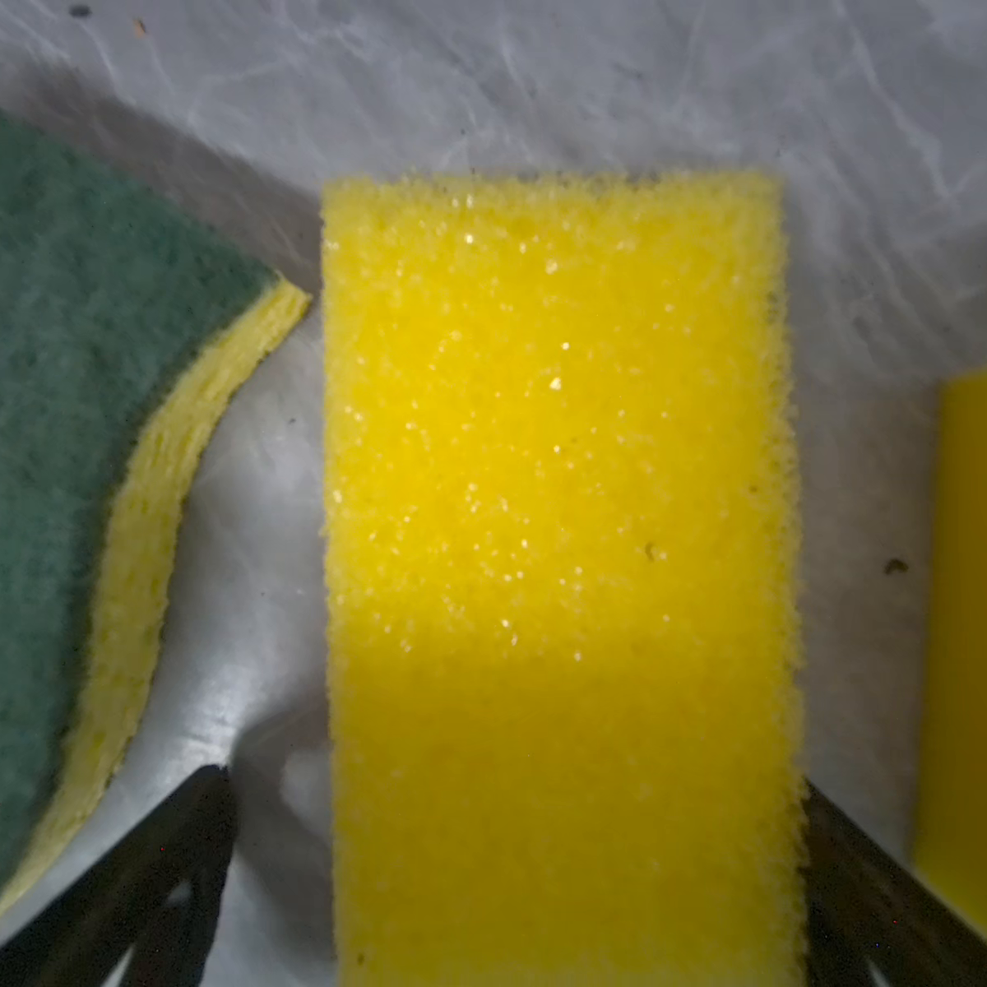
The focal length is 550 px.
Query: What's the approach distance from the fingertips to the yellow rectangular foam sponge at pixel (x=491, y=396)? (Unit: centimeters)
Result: 0.8 cm
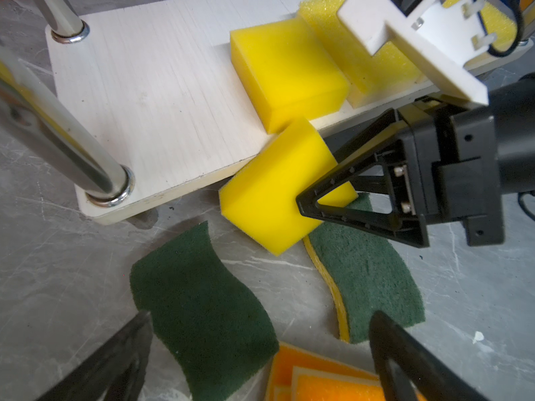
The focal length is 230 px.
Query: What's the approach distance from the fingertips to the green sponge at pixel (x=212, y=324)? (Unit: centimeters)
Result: 4.6 cm
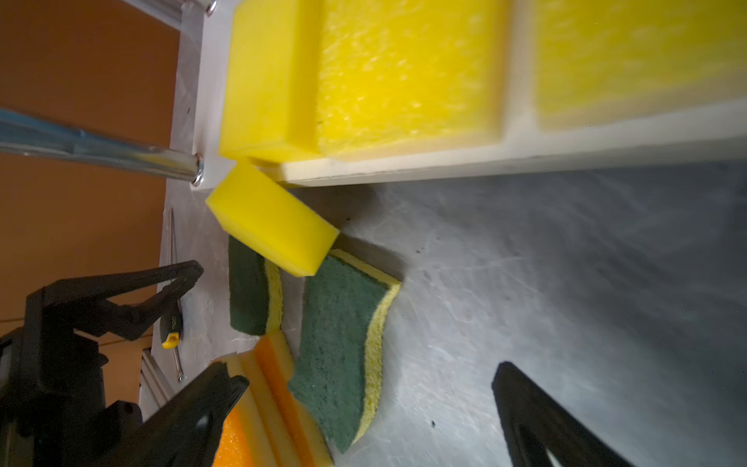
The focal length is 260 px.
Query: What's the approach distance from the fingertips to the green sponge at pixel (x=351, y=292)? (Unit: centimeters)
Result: 7.6 cm
